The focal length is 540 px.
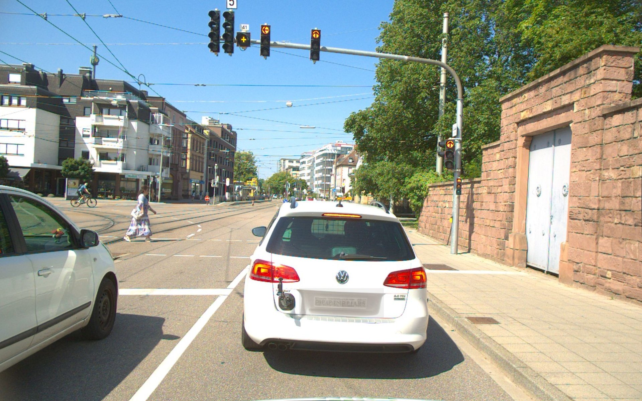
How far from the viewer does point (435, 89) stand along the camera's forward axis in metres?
26.0

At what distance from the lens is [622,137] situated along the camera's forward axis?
841 cm

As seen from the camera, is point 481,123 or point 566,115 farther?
point 481,123

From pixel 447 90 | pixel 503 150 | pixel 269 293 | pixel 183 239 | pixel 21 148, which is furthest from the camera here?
pixel 21 148

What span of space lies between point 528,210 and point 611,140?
157 inches

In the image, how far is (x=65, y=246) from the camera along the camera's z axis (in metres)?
4.82

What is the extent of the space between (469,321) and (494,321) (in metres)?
0.29

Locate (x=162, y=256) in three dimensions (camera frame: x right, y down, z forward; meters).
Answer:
(-3.85, 1.33, 12.63)

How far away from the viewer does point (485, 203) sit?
48.8 feet

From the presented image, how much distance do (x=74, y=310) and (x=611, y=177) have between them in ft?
26.0

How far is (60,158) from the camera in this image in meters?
70.5

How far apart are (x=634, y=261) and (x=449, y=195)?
36.6 ft

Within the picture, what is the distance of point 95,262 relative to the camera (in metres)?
5.25

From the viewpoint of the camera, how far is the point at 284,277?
4.56 m

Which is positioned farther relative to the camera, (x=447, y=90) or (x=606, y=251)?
(x=447, y=90)

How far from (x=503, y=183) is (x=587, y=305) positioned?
6170 mm

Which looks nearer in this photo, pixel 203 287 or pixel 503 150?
pixel 203 287

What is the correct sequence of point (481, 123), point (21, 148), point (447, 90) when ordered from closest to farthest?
point (481, 123) < point (447, 90) < point (21, 148)

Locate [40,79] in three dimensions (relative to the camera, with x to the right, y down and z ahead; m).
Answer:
(-37.25, -14.71, 70.44)

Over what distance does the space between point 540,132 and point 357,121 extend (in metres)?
17.3

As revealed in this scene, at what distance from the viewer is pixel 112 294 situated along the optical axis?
18.7 feet

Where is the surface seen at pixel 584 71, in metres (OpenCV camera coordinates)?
(4.58, -2.14, 9.58)

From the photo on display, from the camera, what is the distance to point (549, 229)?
1133 cm
